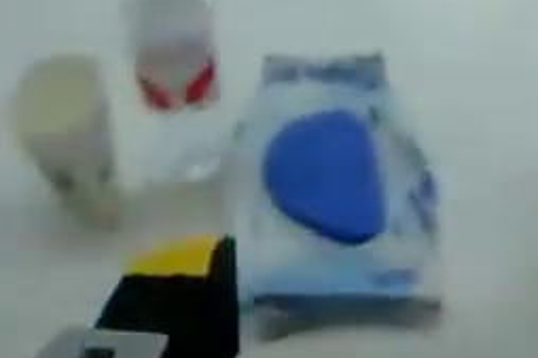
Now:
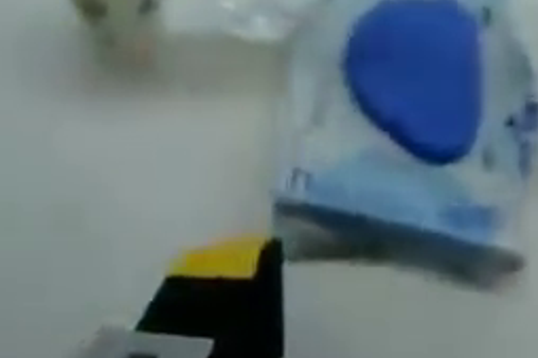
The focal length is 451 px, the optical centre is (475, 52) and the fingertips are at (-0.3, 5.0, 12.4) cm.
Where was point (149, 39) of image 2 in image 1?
[112, 199]
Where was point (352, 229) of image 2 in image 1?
[297, 307]
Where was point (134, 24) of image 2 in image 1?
[98, 189]
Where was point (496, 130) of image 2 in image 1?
[400, 207]
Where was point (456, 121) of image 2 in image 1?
[365, 208]
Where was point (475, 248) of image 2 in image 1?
[400, 300]
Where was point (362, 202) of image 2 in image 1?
[302, 286]
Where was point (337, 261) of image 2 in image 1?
[296, 334]
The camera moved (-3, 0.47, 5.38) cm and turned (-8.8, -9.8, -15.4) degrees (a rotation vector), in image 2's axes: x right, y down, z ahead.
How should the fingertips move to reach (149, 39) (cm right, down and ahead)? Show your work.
Same point in image 1: (112, 199)
Lens distortion: too large to triangulate
Estimated depth ≈ 18.0 cm
Right of the camera ≈ -16.1 cm
Down from the camera ≈ -0.6 cm
Offset = (right, down, depth) - fingertips = (-16.1, -0.6, 18.0) - (-0.3, 5.0, 12.4) = (-15.8, -5.6, 5.6) cm
Between the fingers? no
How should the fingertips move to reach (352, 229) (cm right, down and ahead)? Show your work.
Same point in image 1: (297, 307)
Lens distortion: too large to triangulate
Estimated depth ≈ 16.6 cm
Right of the camera ≈ -4.9 cm
Down from the camera ≈ 7.1 cm
Offset = (right, down, depth) - fingertips = (-4.9, 7.1, 16.6) - (-0.3, 5.0, 12.4) = (-4.6, 2.1, 4.2) cm
Between the fingers? no
